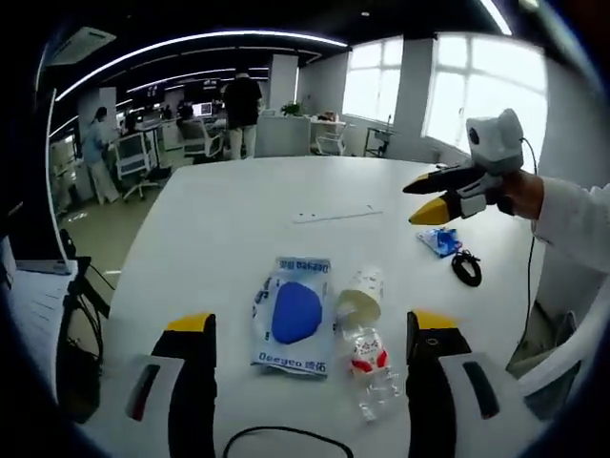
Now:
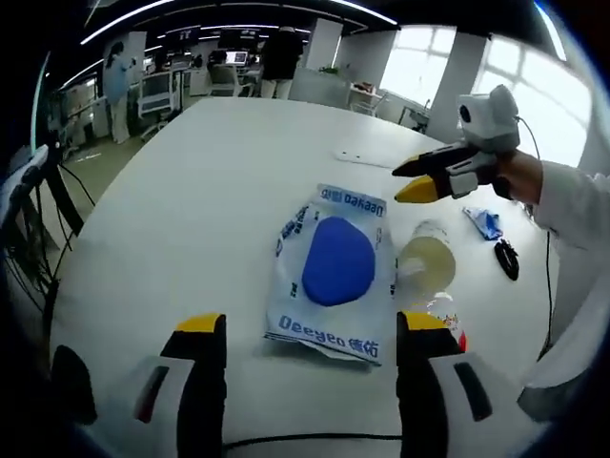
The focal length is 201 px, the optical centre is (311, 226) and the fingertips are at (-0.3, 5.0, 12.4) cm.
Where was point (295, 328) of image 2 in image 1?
[268, 358]
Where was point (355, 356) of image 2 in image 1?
[309, 372]
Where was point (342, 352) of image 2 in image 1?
[299, 370]
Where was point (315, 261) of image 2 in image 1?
[279, 316]
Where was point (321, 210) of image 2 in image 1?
[281, 278]
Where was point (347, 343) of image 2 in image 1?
[303, 365]
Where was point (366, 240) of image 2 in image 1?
[314, 294]
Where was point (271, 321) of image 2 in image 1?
[253, 356]
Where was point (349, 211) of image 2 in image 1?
[301, 274]
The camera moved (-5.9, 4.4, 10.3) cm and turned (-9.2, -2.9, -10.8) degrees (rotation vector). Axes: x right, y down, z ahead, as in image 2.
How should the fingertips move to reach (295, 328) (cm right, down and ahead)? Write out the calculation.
Match in image 1: (268, 358)
Lens distortion: too large to triangulate
Depth ≈ 14.0 cm
Right of the camera ≈ -1.2 cm
Down from the camera ≈ 7.7 cm
From the fingertips = (right, down, depth) - fingertips = (-1.2, 7.7, 14.0) - (-0.3, 5.0, 12.4) = (-0.9, 2.7, 1.6) cm
Between the fingers? no
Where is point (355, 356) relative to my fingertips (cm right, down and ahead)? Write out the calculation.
Match in image 1: (309, 372)
Lens distortion: too large to triangulate
Depth ≈ 13.3 cm
Right of the camera ≈ 3.5 cm
Down from the camera ≈ 10.3 cm
From the fingertips = (right, down, depth) - fingertips = (3.5, 10.3, 13.3) - (-0.3, 5.0, 12.4) = (3.8, 5.3, 0.9) cm
Between the fingers? no
